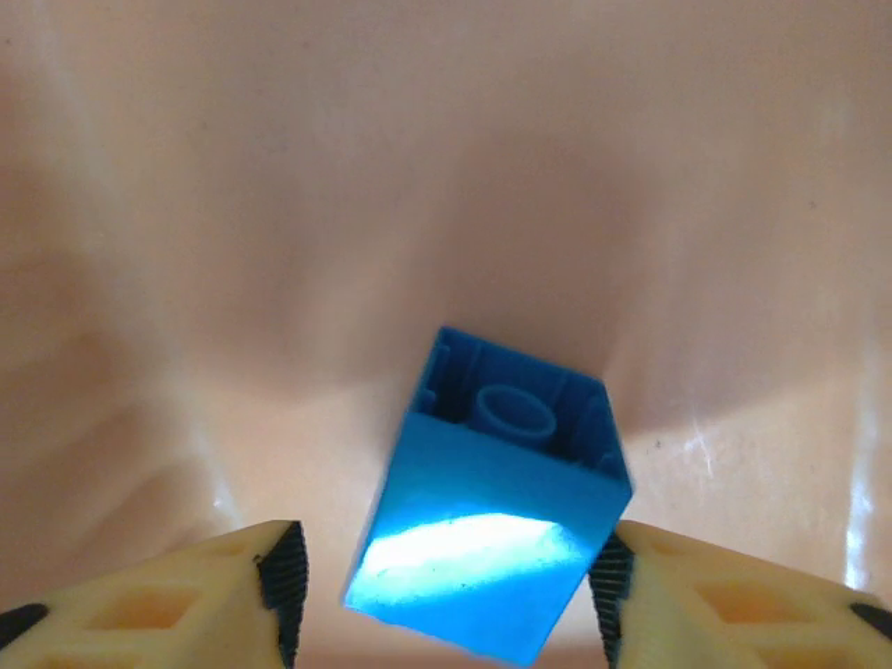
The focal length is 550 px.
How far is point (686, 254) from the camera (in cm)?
9.1
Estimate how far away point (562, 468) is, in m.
0.07
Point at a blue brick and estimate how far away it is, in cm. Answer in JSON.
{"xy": [506, 494], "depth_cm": 7.4}
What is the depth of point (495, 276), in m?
0.10
